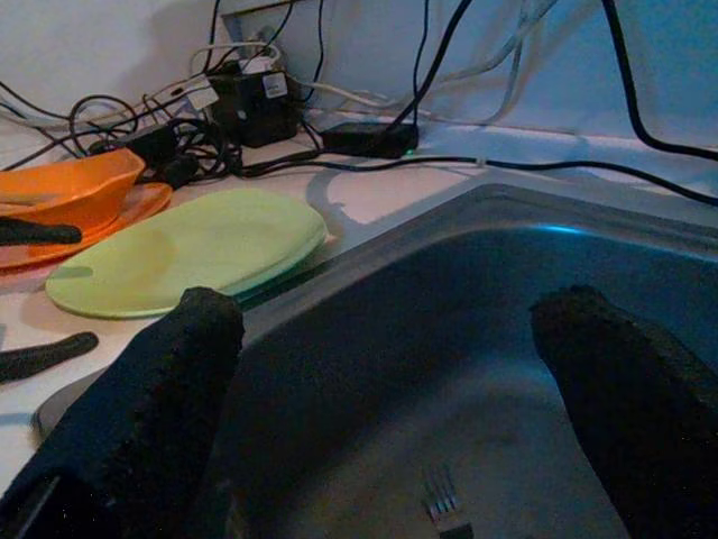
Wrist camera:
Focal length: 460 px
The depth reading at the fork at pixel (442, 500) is 0.37 m.
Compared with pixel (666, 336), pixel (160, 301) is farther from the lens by 0.27 m.
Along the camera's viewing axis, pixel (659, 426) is 0.07 m out.
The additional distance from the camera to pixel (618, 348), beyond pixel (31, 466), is 0.02 m.
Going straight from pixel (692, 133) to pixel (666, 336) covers 0.38 m.
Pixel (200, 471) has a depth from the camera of 0.07 m.
